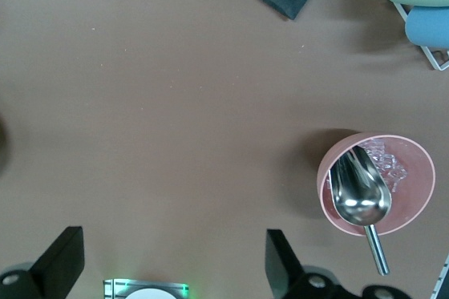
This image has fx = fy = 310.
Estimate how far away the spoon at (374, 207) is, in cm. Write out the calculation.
Real size: about 8.4 cm
Endpoints: (349, 223), (391, 198)
Apparent size = sqrt((391 - 349)^2 + (223 - 198)^2) = 49 px
Distance from the camera = focal length * real size / apparent size = 310 * 8.4 / 49 = 53.1 cm
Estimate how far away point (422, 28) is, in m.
0.468
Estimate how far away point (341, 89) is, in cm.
58.0
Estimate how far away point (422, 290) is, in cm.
72.3
